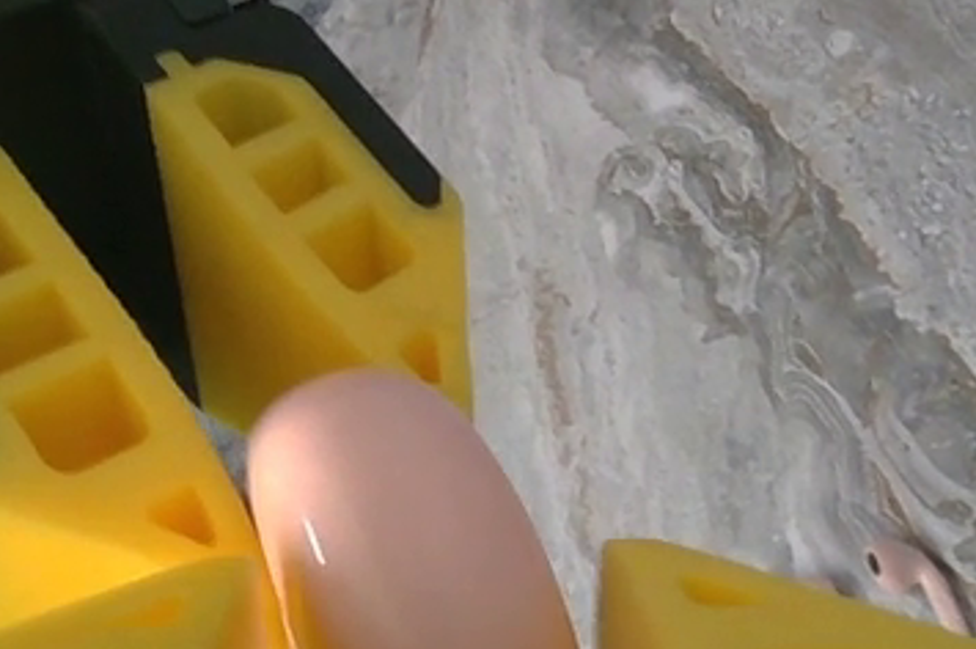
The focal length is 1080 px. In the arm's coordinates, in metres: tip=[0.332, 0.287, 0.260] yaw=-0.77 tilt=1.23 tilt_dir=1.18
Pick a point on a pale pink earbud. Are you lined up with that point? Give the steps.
Pale pink earbud: pixel (905, 570)
Spot straight below the gripper: (430, 594)
Gap right in the image ≈ -0.059 m, after correcting for the viewing angle (in raw pixels, the point is right of the landing spot)
Gap up in the image ≈ 0.058 m
Image right, in the arm's axes = (cos(yaw), sin(yaw)) = (cos(-0.77), sin(-0.77)) = (0.718, -0.696)
Image up, in the arm's axes = (-sin(yaw), cos(yaw)) = (0.696, 0.718)
Move = gap right · image right + gap up · image up = -0.059 · (0.718, -0.696) + 0.058 · (0.696, 0.718) = (-0.002, 0.083) m
Goal = tip + move = (0.332, 0.287) + (-0.002, 0.083) = (0.330, 0.370) m
Length of the move = √((-0.002)² + 0.083²) = 0.083 m
Lined up (within 0.02 m)? 0.083 ≥ 0.02, so no
